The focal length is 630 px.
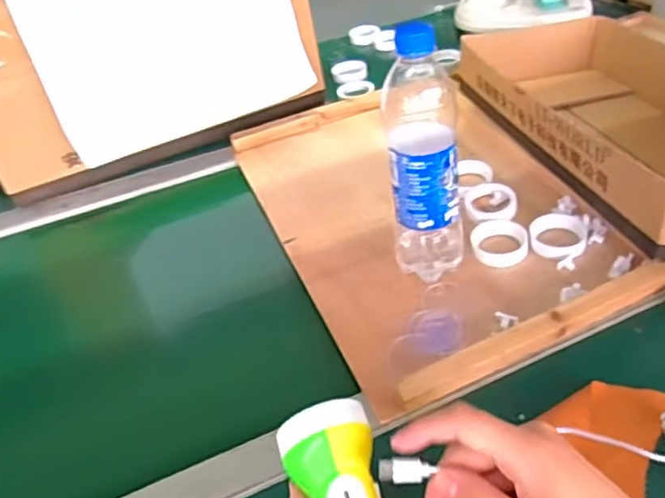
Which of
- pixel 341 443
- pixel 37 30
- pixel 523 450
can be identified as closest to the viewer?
pixel 523 450

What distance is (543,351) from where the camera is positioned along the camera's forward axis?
1.617 ft

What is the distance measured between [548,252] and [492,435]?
311mm

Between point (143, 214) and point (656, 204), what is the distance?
0.64 meters

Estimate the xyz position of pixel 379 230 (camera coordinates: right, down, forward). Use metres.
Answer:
(0.053, -0.021, 0.653)

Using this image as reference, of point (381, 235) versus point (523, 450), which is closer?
point (523, 450)

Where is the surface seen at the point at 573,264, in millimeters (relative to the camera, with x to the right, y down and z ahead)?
(224, 14, 557)

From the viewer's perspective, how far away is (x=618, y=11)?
42.56 inches

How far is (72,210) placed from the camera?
800 millimetres

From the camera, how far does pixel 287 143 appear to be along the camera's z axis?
833 mm

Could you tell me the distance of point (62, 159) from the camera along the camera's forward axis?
0.79 meters

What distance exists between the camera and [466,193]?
2.124 feet

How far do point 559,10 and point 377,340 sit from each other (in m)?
0.71

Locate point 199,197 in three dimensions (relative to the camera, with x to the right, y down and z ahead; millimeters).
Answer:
(-175, -73, 872)

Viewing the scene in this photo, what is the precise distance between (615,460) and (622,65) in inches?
22.82

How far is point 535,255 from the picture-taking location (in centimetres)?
57.6

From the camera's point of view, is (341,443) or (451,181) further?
(451,181)

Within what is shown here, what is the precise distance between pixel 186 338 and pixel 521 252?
21.56 inches

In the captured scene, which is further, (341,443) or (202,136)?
(202,136)

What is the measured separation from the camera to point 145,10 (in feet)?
2.37

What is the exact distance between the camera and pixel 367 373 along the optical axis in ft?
1.66

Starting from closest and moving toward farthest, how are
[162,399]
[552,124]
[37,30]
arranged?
[552,124]
[37,30]
[162,399]

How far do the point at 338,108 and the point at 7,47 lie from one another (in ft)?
1.25
